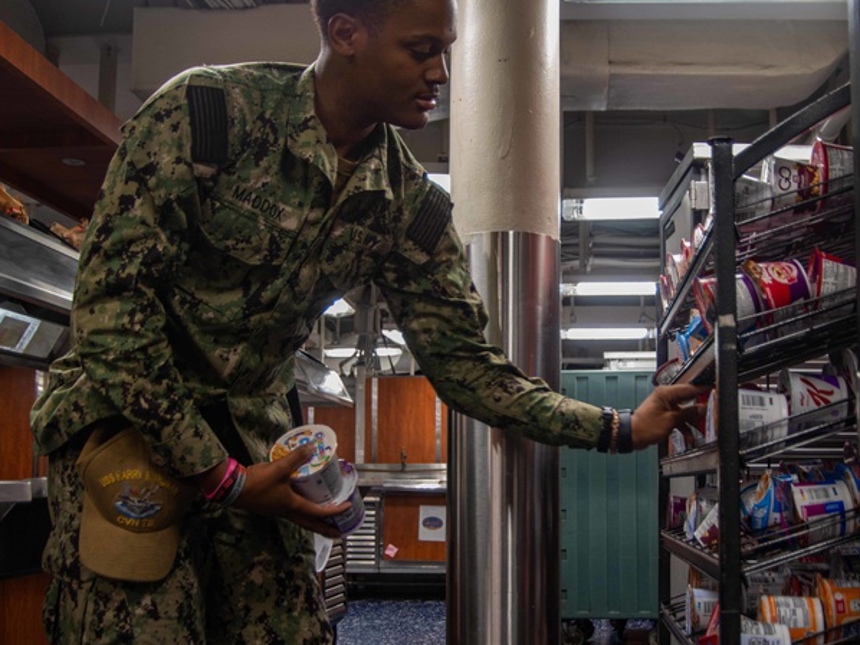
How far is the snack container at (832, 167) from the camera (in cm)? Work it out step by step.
Edges: (821, 140), (821, 194)
Actual span ≈ 8.5 cm
Apparent span = 194 − 140 = 54 px
Focal length ≈ 830 px
Distance from the camera = focal length × actual span ÷ apparent span = 830 × 8.5 ÷ 54 = 130.6 cm
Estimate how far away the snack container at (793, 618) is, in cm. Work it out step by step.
Edges: (757, 617), (825, 620)
Actual span ≈ 10.2 cm
Apparent span = √((825 − 757)² + (620 − 617)²) = 68 px
Distance from the camera = focal length × actual span ÷ apparent span = 830 × 10.2 ÷ 68 = 124.5 cm
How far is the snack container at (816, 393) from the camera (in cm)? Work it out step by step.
Edges: (787, 394), (847, 394)
Actual span ≈ 9.7 cm
Apparent span = 847 − 787 = 60 px
Distance from the camera = focal length × actual span ÷ apparent span = 830 × 9.7 ÷ 60 = 134.2 cm
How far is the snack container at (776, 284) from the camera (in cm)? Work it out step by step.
Edges: (745, 274), (806, 274)
Actual span ≈ 9.4 cm
Apparent span = 806 − 745 = 61 px
Distance from the camera = focal length × actual span ÷ apparent span = 830 × 9.4 ÷ 61 = 127.9 cm
